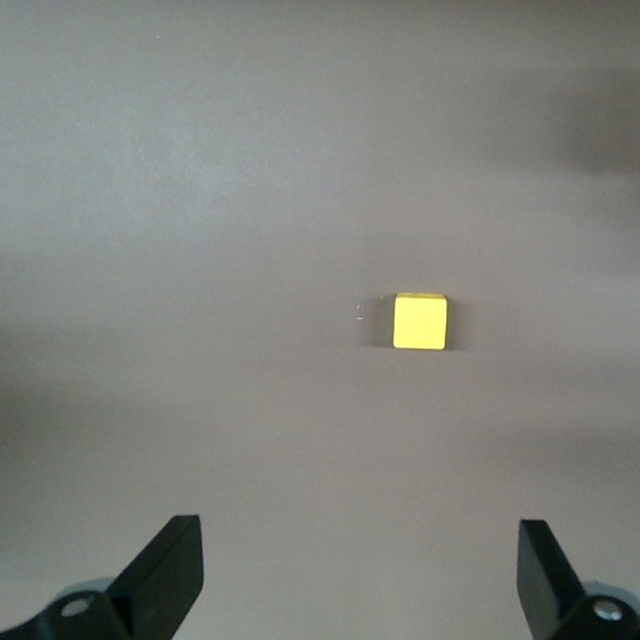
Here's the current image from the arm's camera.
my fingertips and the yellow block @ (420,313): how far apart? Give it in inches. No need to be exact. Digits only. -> 14
